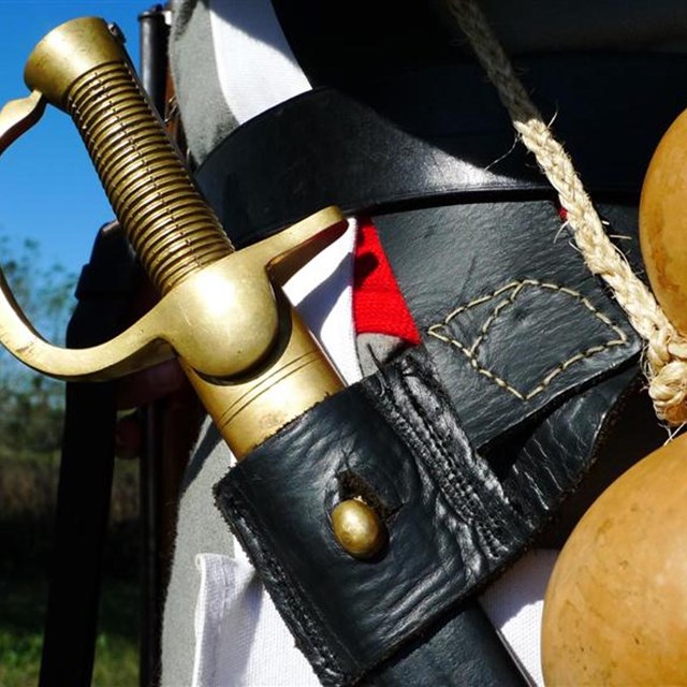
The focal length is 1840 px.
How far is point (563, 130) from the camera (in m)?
0.71
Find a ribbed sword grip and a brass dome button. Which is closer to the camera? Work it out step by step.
Ribbed sword grip: pixel (145, 176), depth ≈ 75.6 cm
Brass dome button: pixel (357, 528), depth ≈ 68.2 cm
Comparison: 68.2 < 75.6
Closer to the camera: brass dome button
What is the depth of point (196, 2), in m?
0.84
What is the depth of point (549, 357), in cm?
68.6
